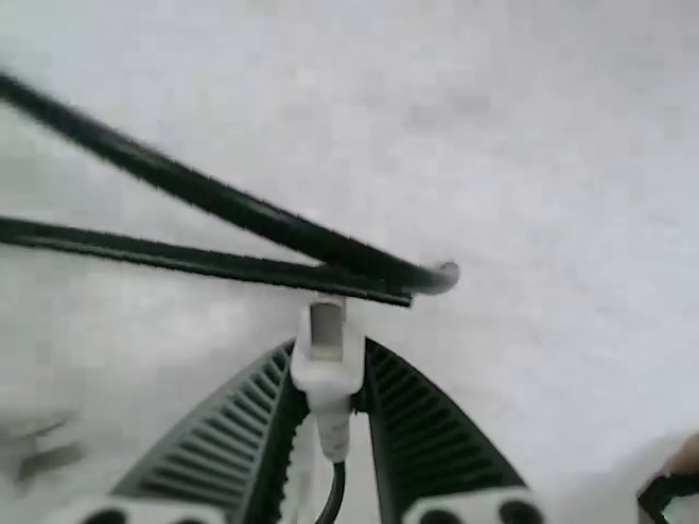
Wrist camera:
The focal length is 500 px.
Order the spot at 534,241 and the spot at 72,22 by distance to the camera: which is closest?
=> The spot at 72,22
Does the spot at 316,183 fall at a range of less than 5.7 cm from the camera? Answer yes or no.
=> No
Which one is more distant from the lens: the spot at 457,251 or the spot at 288,149?
=> The spot at 457,251
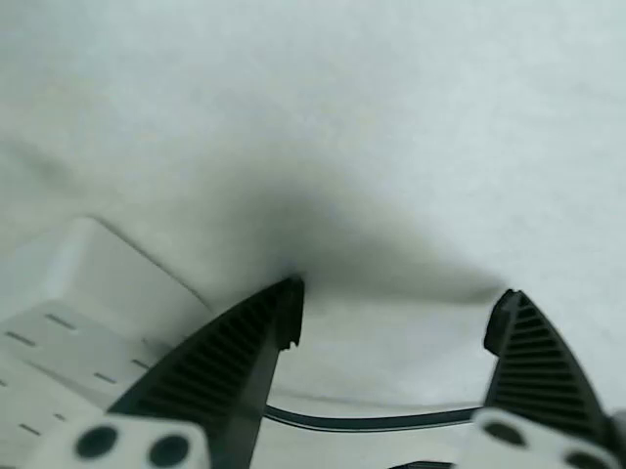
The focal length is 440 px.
Order the spot at 146,30 and the spot at 47,180 by distance to the camera: which is closest?
=> The spot at 146,30
Does the spot at 78,324 fall at a range of less than 5 cm from the camera? Answer yes or no.
=> No
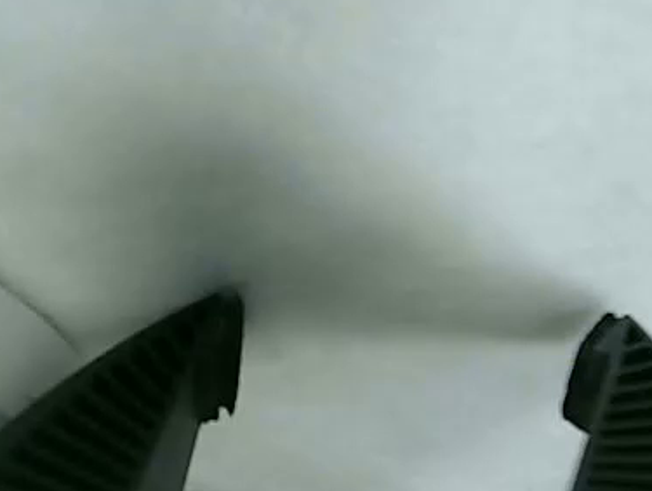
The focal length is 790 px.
Order the spot at 178,411 and the spot at 461,396 by distance to the camera: which is closest?
=> The spot at 178,411
Does the spot at 322,462 fall at a range of less than 30 cm from the camera? Answer yes or no.
=> Yes
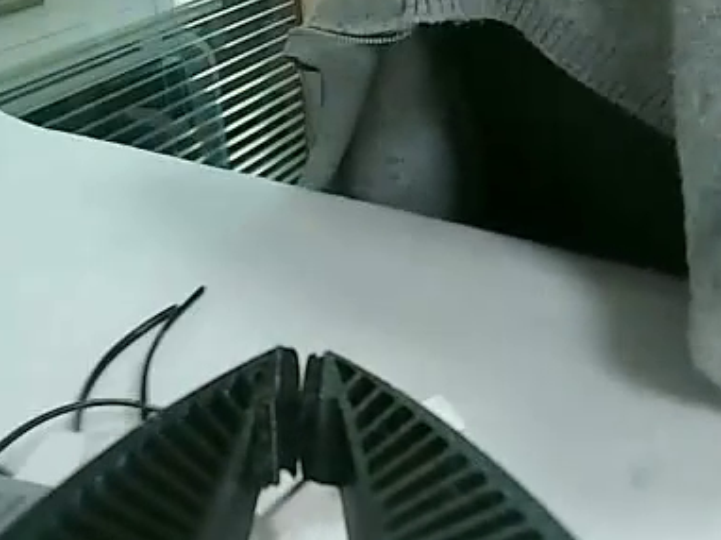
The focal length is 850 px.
Order the spot at 548,427 and the spot at 457,157 by distance to the camera: which is closest?
=> The spot at 548,427
Does the spot at 416,489 fall at a range of less than 4 cm from the camera? Answer yes or no.
=> No
